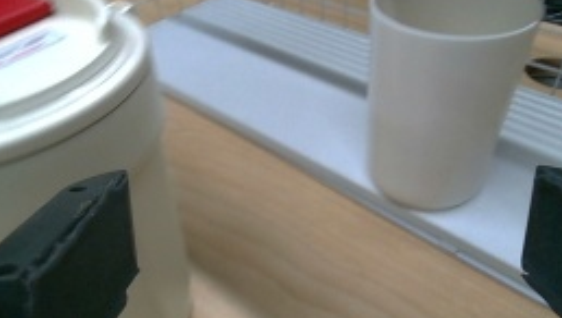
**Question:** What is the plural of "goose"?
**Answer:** The plural of "goose" is "geese".

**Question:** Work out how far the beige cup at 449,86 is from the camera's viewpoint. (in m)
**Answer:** 0.199 meters.

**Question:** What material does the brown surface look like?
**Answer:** Wood

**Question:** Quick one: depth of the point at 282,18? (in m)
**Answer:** 0.438 meters.

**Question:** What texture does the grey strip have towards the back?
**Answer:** Parallel raised ridges

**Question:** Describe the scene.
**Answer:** A pale container with a lid stands on the left, and an open off-white cup sits on a light grey ledge to the right. Below them is a light brown wood surface, with dark gripper fingers at both sides of the view. Some wire mesh is visible in the background.

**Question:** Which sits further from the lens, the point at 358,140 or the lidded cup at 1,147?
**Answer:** The point at 358,140.

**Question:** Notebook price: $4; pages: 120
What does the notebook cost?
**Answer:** The notebook costs $4.

